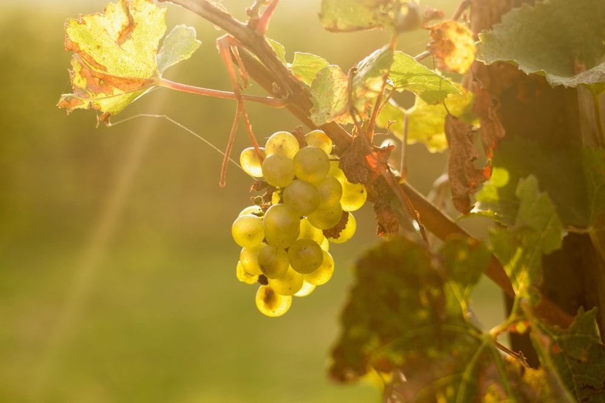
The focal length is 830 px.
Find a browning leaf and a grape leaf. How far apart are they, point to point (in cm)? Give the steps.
Browning leaf: at (462, 164), depth ≈ 34.6 cm
Grape leaf: at (528, 240), depth ≈ 26.1 cm
Difference across the image ≈ 2.8 cm
Depth difference = 34.6 − 26.1 = 8.5 cm
Distance = √(difference across the image² + depth difference²) = √(2.8² + 8.5²) = 8.9 cm
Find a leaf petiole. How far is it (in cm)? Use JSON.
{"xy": [220, 93], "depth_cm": 30.7}
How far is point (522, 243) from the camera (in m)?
0.26
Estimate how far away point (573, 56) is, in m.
0.36
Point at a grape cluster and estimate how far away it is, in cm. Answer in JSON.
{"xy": [293, 219], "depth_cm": 29.5}
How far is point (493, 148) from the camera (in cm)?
37.1
